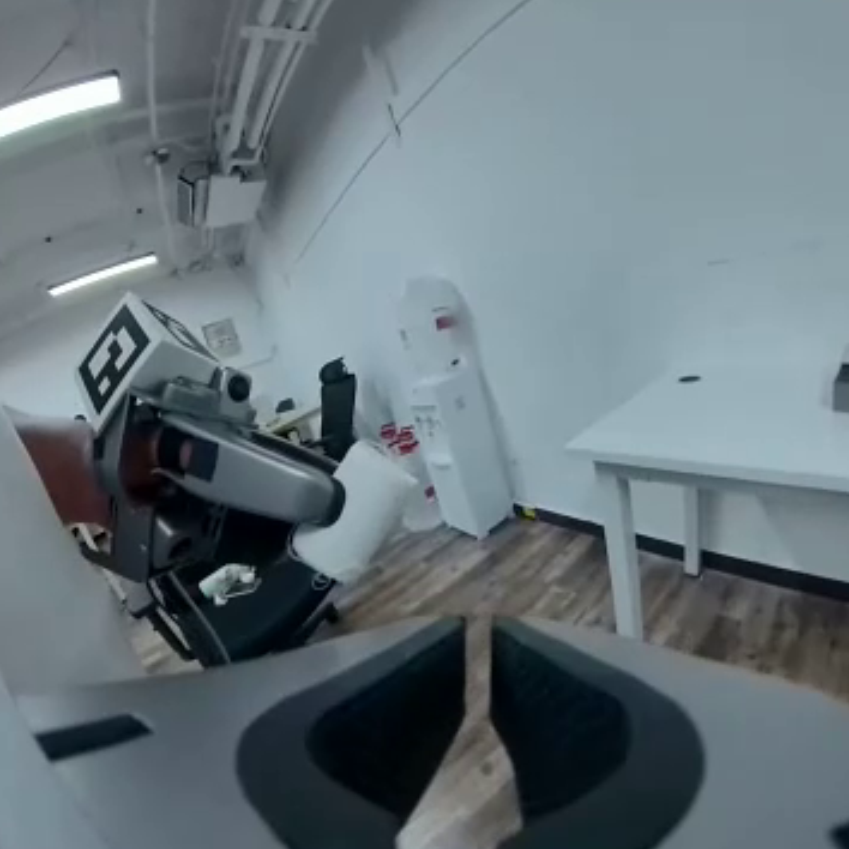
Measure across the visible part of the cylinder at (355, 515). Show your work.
True span ~ 6.5 cm
Edges: (320, 570), (391, 462)
Apparent span = sqrt((391 - 320)**2 + (570 - 462)**2) = 129 px
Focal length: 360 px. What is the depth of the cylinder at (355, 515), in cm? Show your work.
Depth = focal length * true span / apparent span = 360 * 6.5 / 129 = 18.1 cm
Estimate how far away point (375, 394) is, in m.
2.660
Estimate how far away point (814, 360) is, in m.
0.739
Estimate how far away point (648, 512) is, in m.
1.343
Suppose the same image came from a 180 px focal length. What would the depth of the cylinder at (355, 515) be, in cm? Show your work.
Depth = focal length * true span / apparent span = 180 * 6.5 / 129 = 9.1 cm
